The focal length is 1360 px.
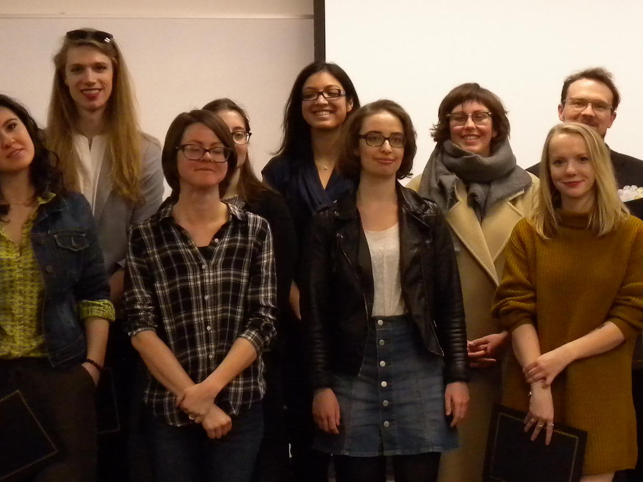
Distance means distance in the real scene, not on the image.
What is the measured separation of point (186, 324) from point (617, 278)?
108cm

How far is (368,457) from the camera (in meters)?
3.46

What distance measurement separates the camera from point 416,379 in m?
3.46

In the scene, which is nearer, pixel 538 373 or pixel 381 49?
pixel 538 373

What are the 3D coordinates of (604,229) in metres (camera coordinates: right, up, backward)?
(0.71, 0.03, -3.39)

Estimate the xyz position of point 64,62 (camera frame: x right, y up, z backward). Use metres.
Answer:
(-0.65, 0.45, -3.63)

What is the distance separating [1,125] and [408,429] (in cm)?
122

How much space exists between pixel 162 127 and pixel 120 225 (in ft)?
8.41

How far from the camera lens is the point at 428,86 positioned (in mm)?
5953

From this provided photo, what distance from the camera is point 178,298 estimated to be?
10.9ft

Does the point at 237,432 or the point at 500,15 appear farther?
the point at 500,15

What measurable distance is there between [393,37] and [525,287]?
8.73ft

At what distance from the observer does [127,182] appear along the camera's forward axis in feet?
12.0

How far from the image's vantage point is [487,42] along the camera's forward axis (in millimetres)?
5972

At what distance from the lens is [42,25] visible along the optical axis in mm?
6136

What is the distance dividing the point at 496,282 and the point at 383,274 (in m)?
0.36

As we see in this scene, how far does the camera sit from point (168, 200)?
3.43m

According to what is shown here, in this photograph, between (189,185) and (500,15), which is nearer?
(189,185)

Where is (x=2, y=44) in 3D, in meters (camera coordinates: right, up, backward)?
(-1.35, 0.83, -6.13)

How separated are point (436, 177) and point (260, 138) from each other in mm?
2577

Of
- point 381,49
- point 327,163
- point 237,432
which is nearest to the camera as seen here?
point 237,432

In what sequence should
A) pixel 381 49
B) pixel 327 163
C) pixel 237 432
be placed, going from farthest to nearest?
pixel 381 49, pixel 327 163, pixel 237 432

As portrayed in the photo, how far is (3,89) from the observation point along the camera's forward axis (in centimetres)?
617
